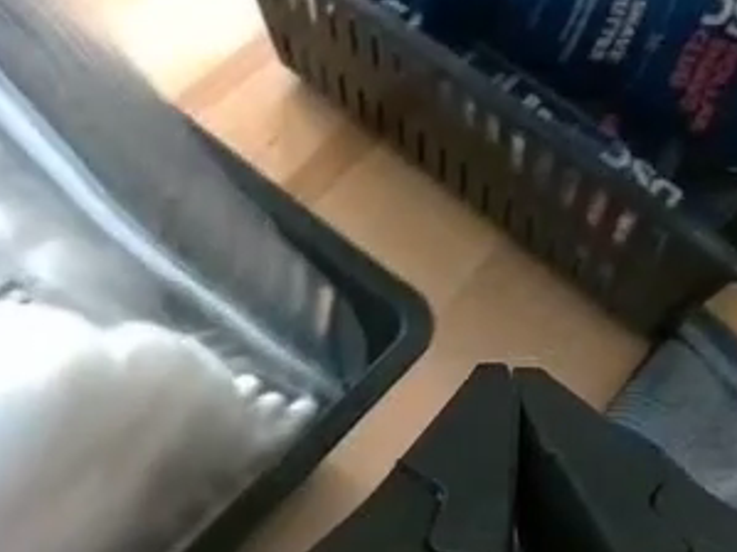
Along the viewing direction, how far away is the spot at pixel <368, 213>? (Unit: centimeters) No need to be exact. 21 cm
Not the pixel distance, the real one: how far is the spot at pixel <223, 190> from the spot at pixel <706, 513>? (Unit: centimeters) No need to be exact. 10 cm
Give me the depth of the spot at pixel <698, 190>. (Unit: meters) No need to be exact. 0.21 m
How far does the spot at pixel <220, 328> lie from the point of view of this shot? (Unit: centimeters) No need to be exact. 14 cm
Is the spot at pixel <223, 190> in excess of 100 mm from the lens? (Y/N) Y
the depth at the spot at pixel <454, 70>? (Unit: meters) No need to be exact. 0.16 m
